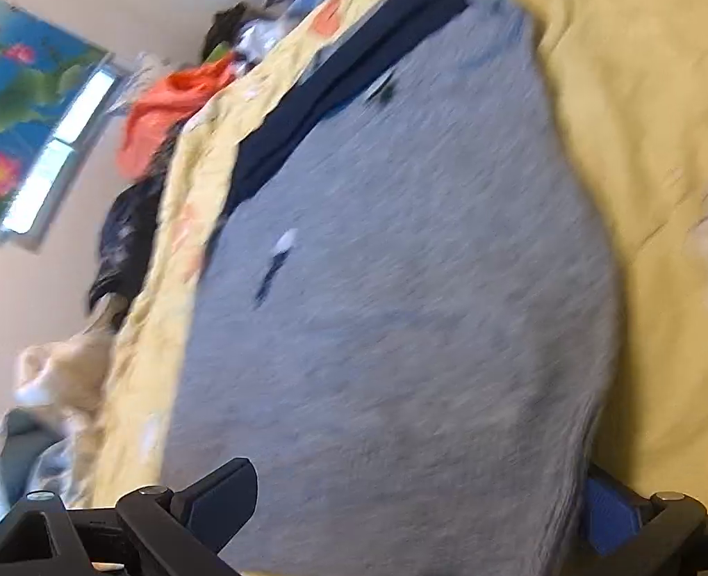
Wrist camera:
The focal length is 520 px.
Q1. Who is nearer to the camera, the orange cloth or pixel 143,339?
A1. pixel 143,339

